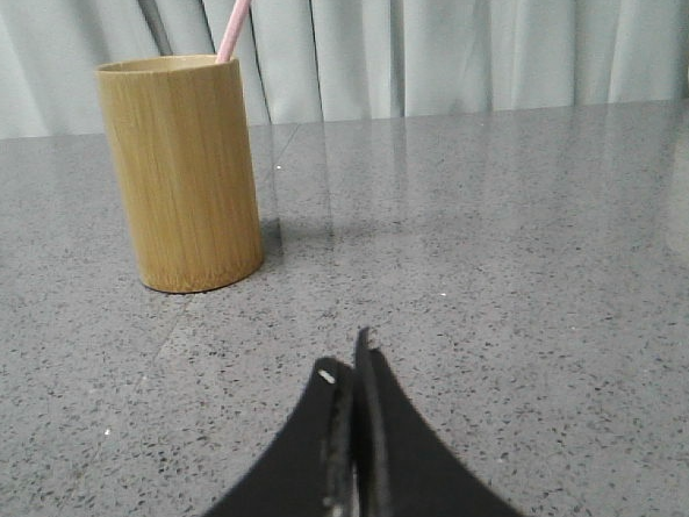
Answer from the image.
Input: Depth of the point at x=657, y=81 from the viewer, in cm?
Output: 69.6
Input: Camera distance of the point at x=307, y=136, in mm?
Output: 690
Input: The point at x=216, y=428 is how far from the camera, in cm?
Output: 24.0
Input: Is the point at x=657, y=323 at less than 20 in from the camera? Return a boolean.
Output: True
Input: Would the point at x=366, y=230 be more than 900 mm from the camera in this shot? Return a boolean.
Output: False
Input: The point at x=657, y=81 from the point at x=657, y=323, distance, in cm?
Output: 53.0
